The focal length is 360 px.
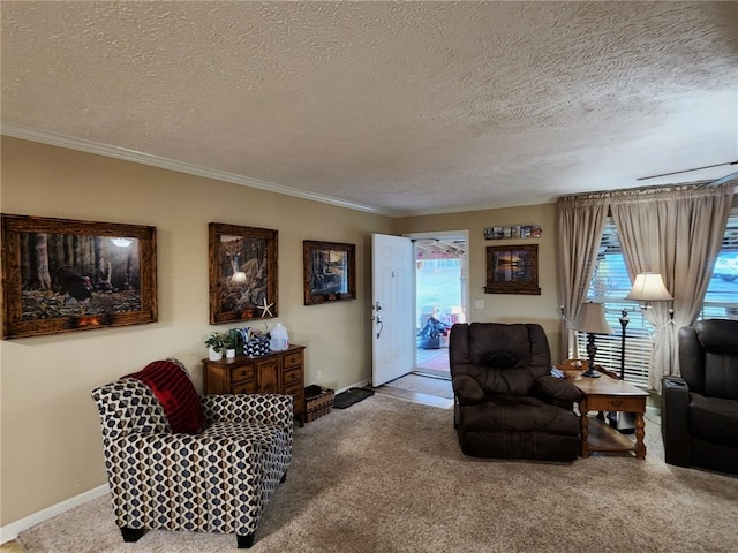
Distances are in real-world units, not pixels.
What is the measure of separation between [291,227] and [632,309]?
13.1 ft

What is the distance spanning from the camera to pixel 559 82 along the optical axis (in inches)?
68.9

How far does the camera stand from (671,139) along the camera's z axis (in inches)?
100

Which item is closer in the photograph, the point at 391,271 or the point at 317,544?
the point at 317,544

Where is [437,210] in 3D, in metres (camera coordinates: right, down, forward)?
(1.02, -0.99, 5.42)

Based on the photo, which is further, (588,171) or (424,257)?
(424,257)

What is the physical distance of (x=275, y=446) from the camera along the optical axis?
2.50 m

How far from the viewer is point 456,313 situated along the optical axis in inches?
334

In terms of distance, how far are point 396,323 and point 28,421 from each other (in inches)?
157

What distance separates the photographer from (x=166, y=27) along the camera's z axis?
1319mm

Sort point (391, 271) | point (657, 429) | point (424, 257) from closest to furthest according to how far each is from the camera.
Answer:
point (657, 429)
point (391, 271)
point (424, 257)

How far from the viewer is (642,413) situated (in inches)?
118

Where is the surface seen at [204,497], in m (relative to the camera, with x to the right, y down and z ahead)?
(-0.95, 1.28, 2.11)

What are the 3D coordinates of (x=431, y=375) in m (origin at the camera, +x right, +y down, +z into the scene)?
(0.98, 1.53, 5.66)

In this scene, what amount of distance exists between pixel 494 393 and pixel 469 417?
552mm

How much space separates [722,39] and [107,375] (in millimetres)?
3876

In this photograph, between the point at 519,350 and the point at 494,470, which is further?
the point at 519,350

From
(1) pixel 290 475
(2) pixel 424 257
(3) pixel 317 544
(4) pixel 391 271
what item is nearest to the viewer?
(3) pixel 317 544

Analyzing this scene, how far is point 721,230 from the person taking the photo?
11.8 ft

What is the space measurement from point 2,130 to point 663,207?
18.4 feet

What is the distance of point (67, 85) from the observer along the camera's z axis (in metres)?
1.74

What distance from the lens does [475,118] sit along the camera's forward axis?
2156mm

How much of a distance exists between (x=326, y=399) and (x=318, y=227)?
202 centimetres
